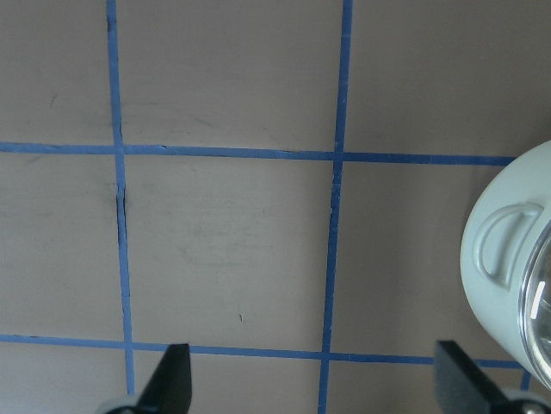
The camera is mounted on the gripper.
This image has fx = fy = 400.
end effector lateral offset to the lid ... 7.8 inches right
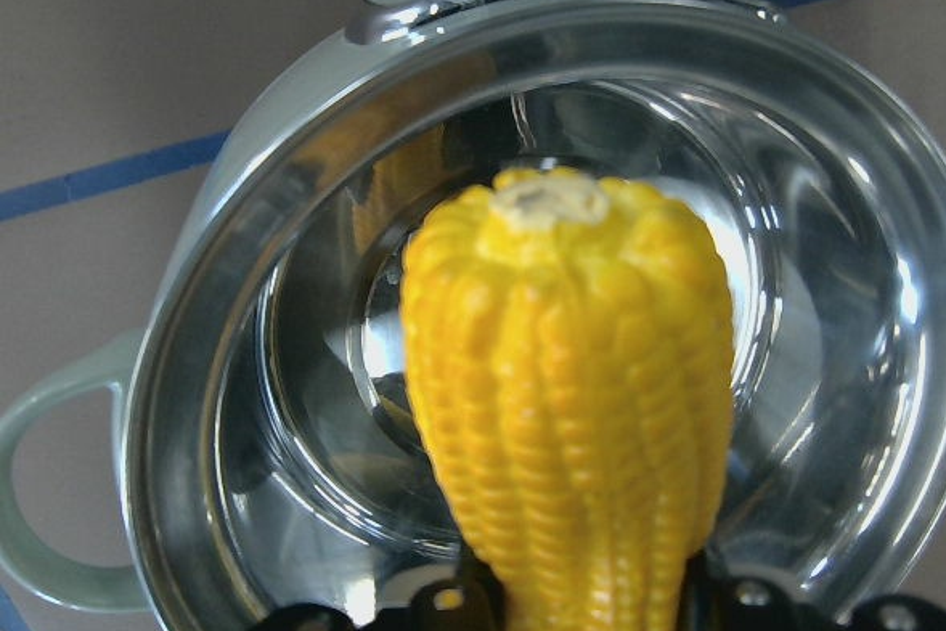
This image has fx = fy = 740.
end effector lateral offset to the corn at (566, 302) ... 0.2 inches left
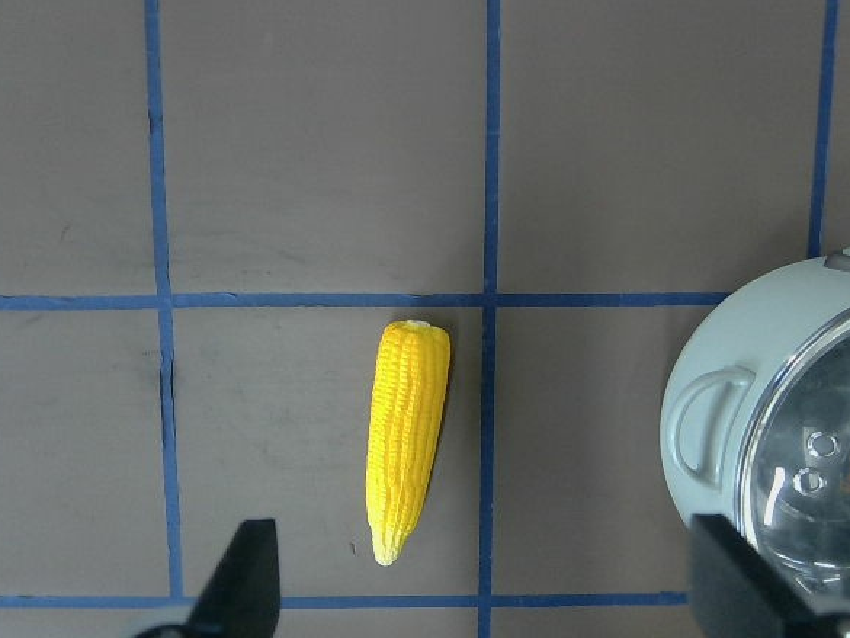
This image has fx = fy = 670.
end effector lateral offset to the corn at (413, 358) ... 0.8 inches left
